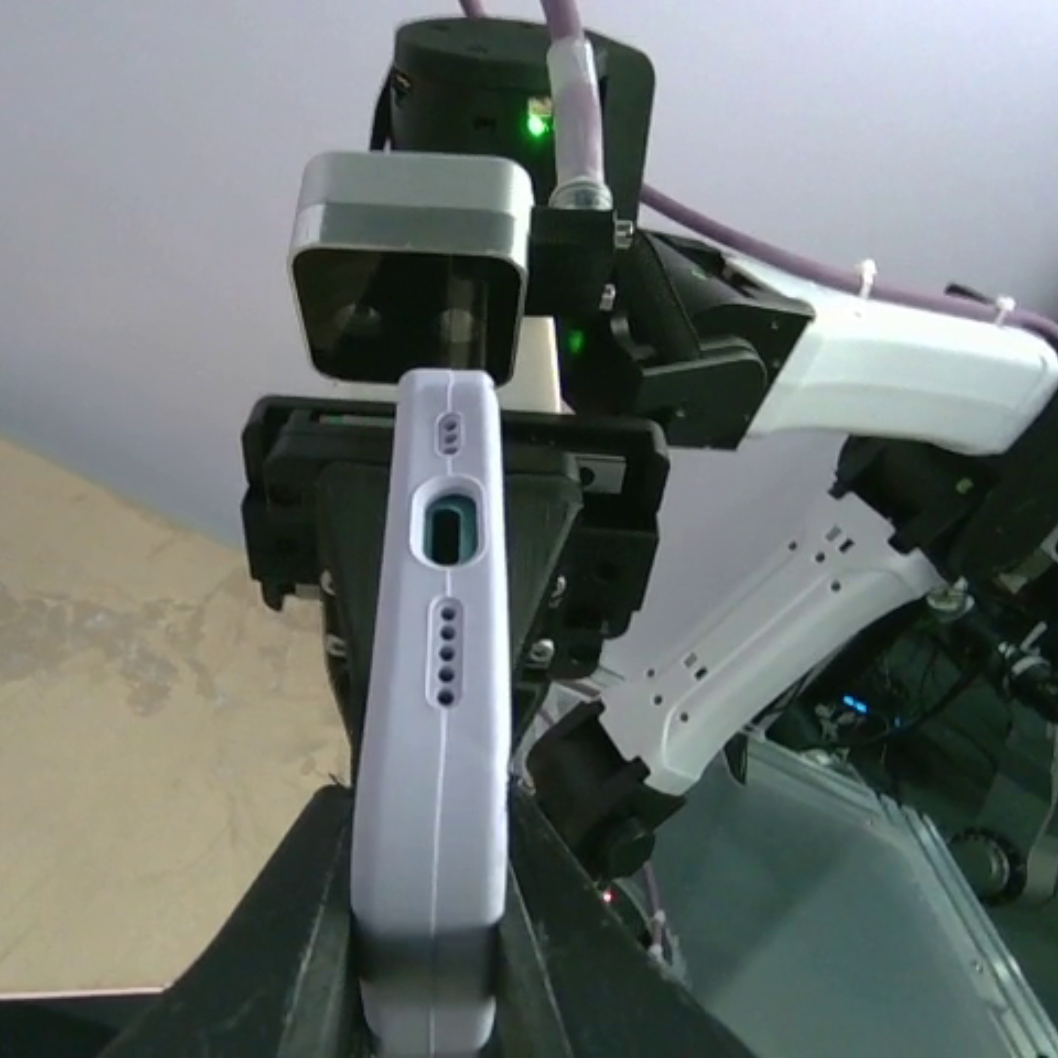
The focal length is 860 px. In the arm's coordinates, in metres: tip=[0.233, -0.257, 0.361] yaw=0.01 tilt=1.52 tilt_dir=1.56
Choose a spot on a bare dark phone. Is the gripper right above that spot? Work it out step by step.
Bare dark phone: pixel (23, 1023)
Where the gripper would land: below the image
Error right in the image ≈ -0.030 m
Error up in the image ≈ 0.156 m
Image right, in the arm's axes = (cos(yaw), sin(yaw)) = (cos(0.01), sin(0.01)) = (1.000, 0.010)
Image up, in the arm's axes = (-sin(yaw), cos(yaw)) = (-0.010, 1.000)
Move = error right × image right + error up × image up = -0.030 × (1.000, 0.010) + 0.156 × (-0.010, 1.000) = (-0.032, 0.156) m
Goal = tip + move = (0.233, -0.257) + (-0.032, 0.156) = (0.201, -0.101) m
Distance to move = √((-0.032)² + 0.156²) = 0.159 m
Lined up (within 0.02 m)? 0.159 ≥ 0.02, so no
